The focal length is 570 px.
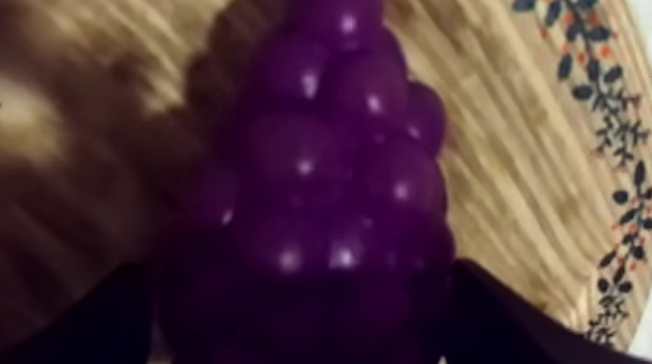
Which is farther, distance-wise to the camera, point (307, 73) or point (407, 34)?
point (407, 34)

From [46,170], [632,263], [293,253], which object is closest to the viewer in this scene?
[293,253]

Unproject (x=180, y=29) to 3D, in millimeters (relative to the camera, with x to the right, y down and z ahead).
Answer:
(-33, -35, 123)

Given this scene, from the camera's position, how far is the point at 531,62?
14.7 centimetres

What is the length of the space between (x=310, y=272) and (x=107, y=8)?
74mm

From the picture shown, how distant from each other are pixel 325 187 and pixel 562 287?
126 mm

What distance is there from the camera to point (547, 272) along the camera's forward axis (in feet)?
0.587

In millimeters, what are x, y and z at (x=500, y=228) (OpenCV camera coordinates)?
(54, 15, 169)

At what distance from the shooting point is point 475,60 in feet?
0.474

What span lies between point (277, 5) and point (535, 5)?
7.0 cm

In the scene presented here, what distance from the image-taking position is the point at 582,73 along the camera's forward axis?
15.2 centimetres

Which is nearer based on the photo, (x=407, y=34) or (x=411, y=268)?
(x=411, y=268)

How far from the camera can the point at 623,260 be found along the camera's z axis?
184mm

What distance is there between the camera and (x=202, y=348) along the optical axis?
101 millimetres

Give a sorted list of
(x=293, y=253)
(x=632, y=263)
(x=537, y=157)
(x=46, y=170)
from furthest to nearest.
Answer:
(x=632, y=263) > (x=537, y=157) > (x=46, y=170) > (x=293, y=253)

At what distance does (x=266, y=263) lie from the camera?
0.094m

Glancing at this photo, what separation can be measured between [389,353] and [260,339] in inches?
0.97

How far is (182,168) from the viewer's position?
136 millimetres

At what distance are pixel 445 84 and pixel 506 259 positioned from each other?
0.063 m

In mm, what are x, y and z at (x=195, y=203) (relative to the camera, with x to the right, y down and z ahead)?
(-23, 4, 100)

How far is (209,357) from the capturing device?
10.0 centimetres

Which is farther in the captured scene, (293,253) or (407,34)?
(407,34)

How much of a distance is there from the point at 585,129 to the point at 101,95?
13.7 centimetres
